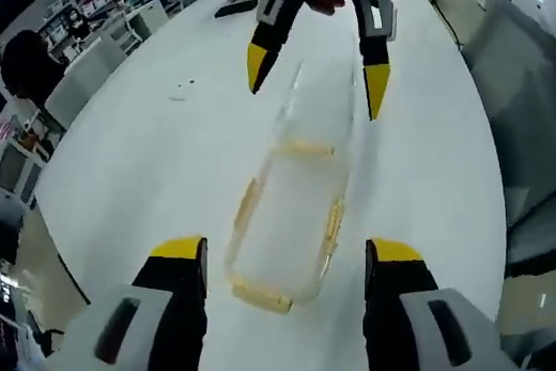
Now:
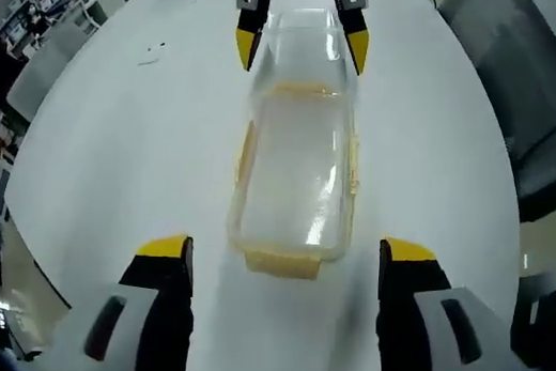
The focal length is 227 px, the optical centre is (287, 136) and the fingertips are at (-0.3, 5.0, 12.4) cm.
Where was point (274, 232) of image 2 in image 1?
[260, 273]
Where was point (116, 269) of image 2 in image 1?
[130, 271]
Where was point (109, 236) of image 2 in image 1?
[129, 243]
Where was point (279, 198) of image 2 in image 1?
[269, 247]
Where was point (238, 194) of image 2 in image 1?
[237, 237]
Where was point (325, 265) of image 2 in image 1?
[298, 305]
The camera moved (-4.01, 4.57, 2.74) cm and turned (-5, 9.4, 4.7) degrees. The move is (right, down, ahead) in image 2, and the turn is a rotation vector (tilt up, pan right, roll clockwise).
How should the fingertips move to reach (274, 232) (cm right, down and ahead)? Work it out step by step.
Match in image 1: (260, 273)
Lens distortion: large, but it has little effect on this depth
With the camera's turn undone = (260, 273) rotated by (5, -9.4, -4.7) degrees = (234, 254)
Parallax in x = 234 − 274 = -40 px
Pixels from centre = 234 − 287 = -53 px
Depth = (focal length × move right − pixels from centre × move ahead) / parallax = (227 × (-4.01) − (-53) × 2.74) / (-40) = (-910.27 − (-145.22)) / (-40) = -765.05 / (-40) = 19.1 cm
Right of the camera ≈ -1.1 cm
Down from the camera ≈ 8.6 cm
From the fingertips = (right, down, depth) − fingertips = (-1.1, 8.6, 19.1) − (-0.3, 5.0, 12.4) = (-0.8, 3.6, 6.7) cm
Between the fingers? no
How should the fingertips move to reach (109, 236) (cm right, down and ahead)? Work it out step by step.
Match in image 1: (129, 243)
Lens distortion: too large to triangulate
Depth by eye ≈ 19.1 cm
Right of the camera ≈ -21.6 cm
Down from the camera ≈ 12.2 cm
From the fingertips = (right, down, depth) − fingertips = (-21.6, 12.2, 19.1) − (-0.3, 5.0, 12.4) = (-21.3, 7.2, 6.7) cm
Between the fingers? no
